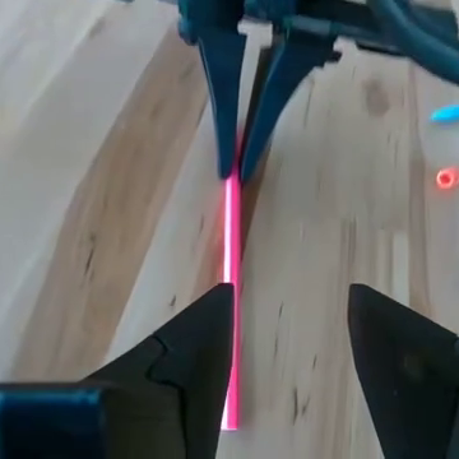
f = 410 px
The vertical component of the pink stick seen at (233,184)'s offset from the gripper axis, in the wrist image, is 0.2 inches up.
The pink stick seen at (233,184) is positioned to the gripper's left.
